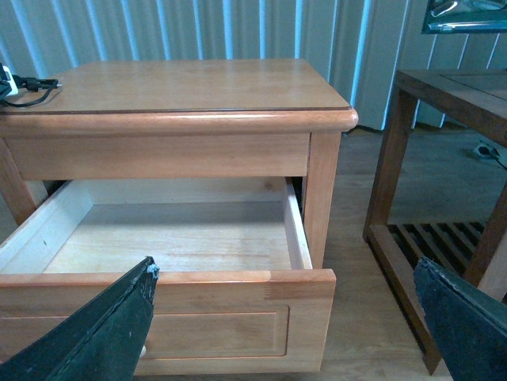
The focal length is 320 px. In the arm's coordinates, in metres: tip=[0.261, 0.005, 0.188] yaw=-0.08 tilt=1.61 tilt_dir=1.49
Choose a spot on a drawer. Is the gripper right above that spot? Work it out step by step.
Drawer: pixel (221, 321)
Spot straight below the gripper: below the image
Error right in the image ≈ -0.044 m
Error up in the image ≈ 0.126 m
Image right, in the arm's axes = (cos(yaw), sin(yaw)) = (cos(-0.08), sin(-0.08)) = (0.997, -0.080)
Image up, in the arm's axes = (-sin(yaw), cos(yaw)) = (0.080, 0.997)
Move = error right · image right + error up · image up = -0.044 · (0.997, -0.080) + 0.126 · (0.080, 0.997) = (-0.034, 0.129) m
New position = tip + move = (0.261, 0.005) + (-0.034, 0.129) = (0.227, 0.134) m
Distance to move = √((-0.034)² + 0.129²) = 0.133 m
Lined up (within 0.02 m)? 0.133 ≥ 0.02, so no
